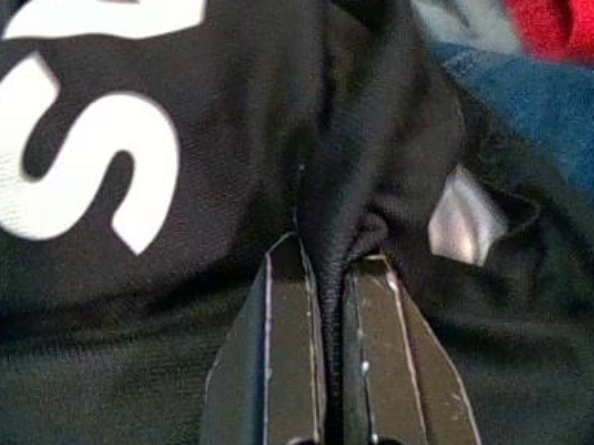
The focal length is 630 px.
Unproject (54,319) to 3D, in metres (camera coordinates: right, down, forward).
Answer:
(-0.038, 0.015, 0.096)

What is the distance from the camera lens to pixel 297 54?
0.11 meters

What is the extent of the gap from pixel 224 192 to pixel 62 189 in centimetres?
2.6

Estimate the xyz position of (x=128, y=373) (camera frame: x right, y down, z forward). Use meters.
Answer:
(-0.026, 0.023, 0.095)

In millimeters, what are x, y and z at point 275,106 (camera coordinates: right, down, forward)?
(-4, -21, 109)

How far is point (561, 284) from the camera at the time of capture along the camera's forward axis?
0.437ft

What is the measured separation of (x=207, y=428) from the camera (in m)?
0.07

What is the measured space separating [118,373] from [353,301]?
3.9 cm

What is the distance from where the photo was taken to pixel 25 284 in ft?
0.31

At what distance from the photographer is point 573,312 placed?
0.13 m

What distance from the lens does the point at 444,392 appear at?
0.237ft

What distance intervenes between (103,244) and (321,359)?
0.138 feet

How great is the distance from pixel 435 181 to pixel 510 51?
0.21 meters

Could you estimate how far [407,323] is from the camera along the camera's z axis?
0.08m

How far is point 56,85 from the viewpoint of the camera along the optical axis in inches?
3.99

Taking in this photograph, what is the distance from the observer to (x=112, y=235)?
0.10 meters

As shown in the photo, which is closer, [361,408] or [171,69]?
[361,408]

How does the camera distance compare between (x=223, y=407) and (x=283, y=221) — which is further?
(x=283, y=221)

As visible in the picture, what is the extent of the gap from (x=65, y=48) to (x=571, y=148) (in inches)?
6.55

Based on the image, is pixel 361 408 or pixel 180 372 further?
pixel 180 372

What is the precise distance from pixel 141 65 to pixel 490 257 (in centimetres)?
7.9
